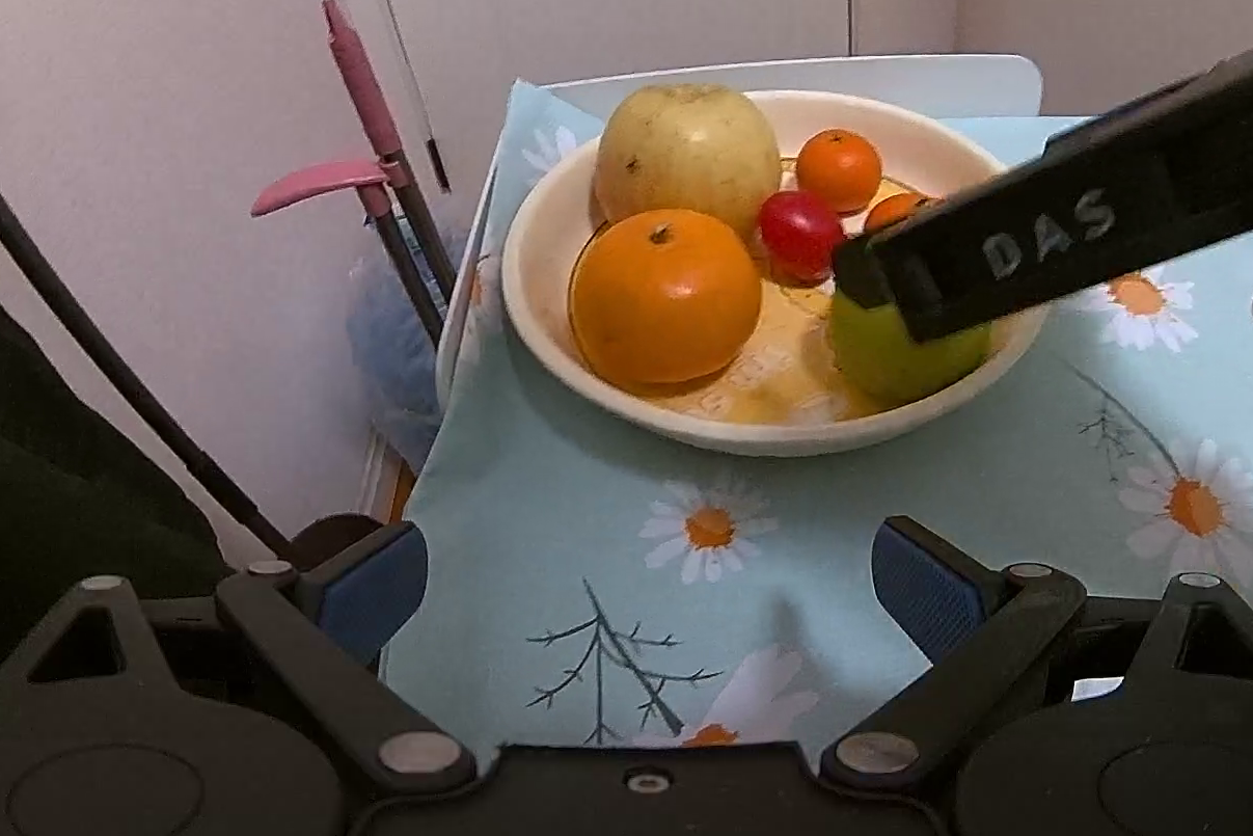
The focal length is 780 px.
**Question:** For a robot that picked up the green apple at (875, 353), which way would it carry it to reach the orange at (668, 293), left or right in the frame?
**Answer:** Left.

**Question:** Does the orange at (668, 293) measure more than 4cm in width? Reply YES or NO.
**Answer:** YES.

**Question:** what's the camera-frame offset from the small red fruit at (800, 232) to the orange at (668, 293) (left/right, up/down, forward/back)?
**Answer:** 4.9cm to the left, 2.6cm down and 4.1cm back.

